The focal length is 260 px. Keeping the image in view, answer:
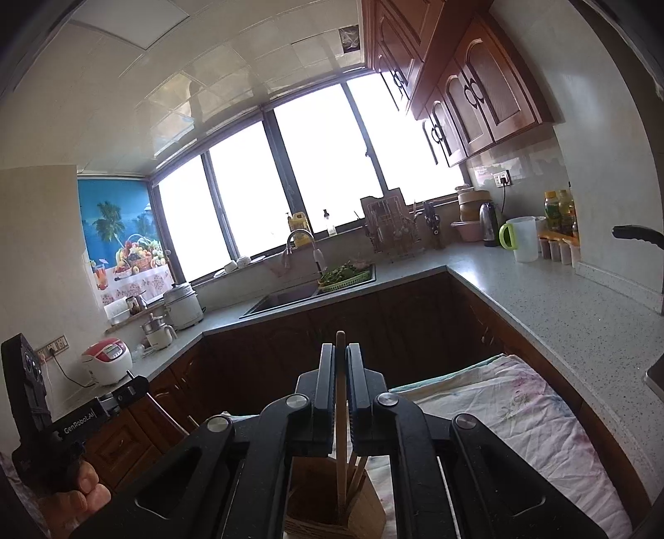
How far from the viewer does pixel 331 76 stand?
4.966ft

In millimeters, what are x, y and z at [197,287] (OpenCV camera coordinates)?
(-1206, 25, 1979)

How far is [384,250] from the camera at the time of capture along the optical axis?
59.73 inches

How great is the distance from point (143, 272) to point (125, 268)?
0.203m

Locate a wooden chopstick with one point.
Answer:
[340, 419]

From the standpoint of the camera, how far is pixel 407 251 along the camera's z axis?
1.504m

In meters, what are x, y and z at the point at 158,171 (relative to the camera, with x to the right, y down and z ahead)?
(-1.754, -1.109, 1.867)

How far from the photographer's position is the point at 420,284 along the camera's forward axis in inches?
45.18

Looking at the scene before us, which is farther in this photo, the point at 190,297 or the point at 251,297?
the point at 251,297

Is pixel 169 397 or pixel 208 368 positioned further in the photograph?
pixel 208 368

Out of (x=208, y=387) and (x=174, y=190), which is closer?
(x=208, y=387)

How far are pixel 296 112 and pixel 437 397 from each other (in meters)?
2.091

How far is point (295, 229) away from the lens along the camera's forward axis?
1.724 meters

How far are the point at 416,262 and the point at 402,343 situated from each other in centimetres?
43.3

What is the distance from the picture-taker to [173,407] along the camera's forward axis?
985mm

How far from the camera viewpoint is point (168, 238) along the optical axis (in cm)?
202.5

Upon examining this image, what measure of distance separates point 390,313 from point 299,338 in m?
0.489

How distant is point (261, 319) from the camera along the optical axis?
1305mm
